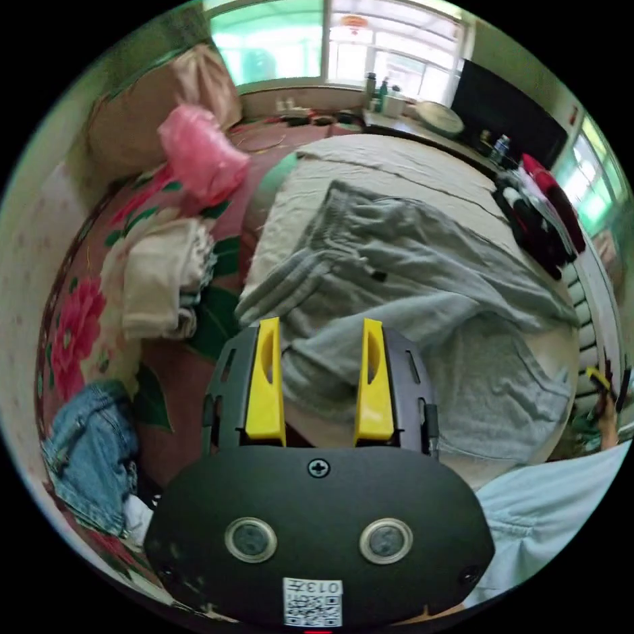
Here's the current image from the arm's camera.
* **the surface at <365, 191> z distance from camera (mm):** 341
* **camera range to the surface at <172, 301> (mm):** 271
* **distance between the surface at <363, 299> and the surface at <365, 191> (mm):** 256
